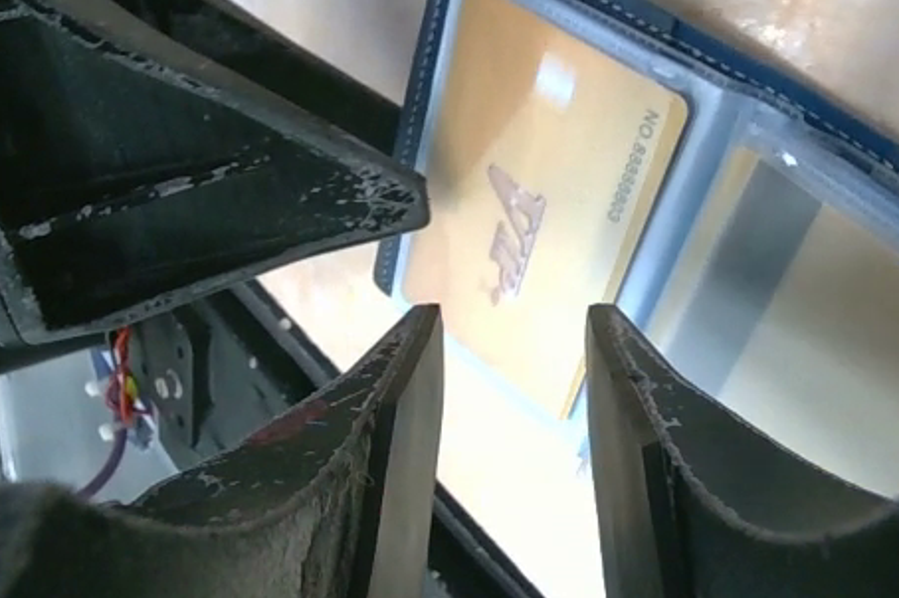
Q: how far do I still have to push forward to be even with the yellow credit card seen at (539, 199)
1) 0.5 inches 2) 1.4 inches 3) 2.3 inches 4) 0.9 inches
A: 2
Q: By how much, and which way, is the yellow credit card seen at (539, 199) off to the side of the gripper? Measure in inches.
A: Right 0.2 inches
